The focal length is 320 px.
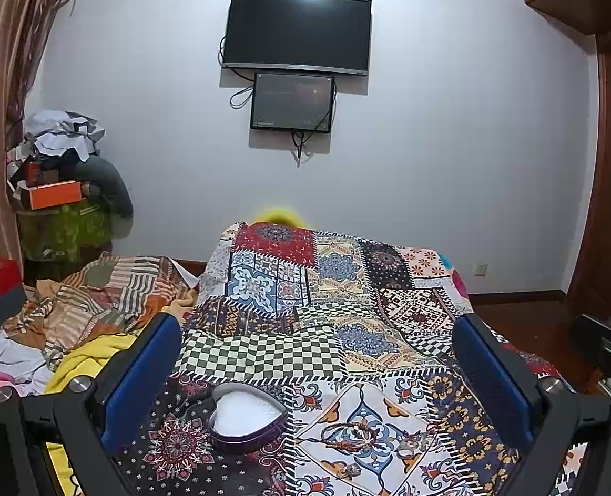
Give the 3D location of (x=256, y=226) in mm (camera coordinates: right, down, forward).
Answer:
(-157, -69, 1026)

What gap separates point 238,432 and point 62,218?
4.708 feet

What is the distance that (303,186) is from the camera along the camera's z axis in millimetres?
1657

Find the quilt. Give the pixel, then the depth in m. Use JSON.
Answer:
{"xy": [341, 338], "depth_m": 0.557}

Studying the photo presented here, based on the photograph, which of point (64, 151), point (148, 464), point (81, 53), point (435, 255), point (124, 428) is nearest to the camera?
point (124, 428)

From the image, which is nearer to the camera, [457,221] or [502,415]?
[502,415]

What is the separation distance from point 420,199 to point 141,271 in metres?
1.414

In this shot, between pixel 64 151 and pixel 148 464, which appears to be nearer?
pixel 148 464

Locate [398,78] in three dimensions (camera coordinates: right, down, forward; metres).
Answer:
(0.478, -0.872, 1.457)

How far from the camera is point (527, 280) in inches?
73.74

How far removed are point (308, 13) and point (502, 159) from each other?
1.355 meters

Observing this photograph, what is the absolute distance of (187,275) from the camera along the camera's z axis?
1112 mm

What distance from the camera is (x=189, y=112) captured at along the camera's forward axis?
1512 millimetres

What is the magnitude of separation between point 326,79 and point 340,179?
1.704 ft

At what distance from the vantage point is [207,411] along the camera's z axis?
0.379 m

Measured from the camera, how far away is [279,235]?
0.980m

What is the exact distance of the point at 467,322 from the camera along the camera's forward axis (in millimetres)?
97

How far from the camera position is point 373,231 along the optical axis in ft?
5.717
